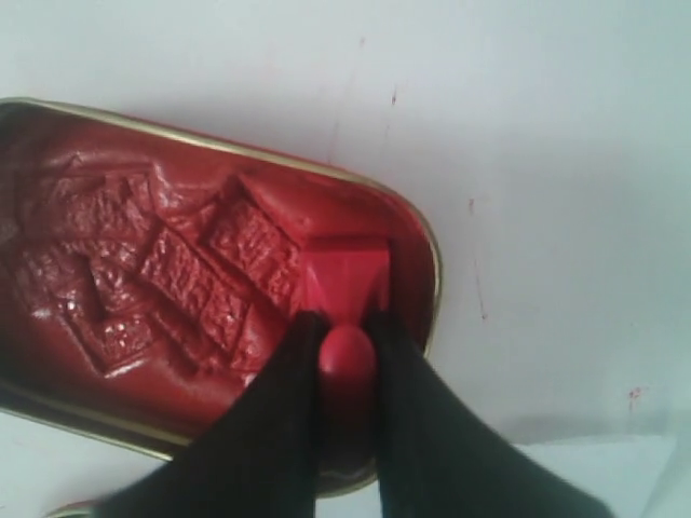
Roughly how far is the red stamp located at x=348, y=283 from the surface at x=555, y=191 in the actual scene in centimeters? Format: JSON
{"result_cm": 8.8}
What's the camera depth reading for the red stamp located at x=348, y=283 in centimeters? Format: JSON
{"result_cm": 10.9}
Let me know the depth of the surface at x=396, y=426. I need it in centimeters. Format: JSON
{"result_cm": 9.0}
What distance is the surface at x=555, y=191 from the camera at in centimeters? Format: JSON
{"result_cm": 16.5}
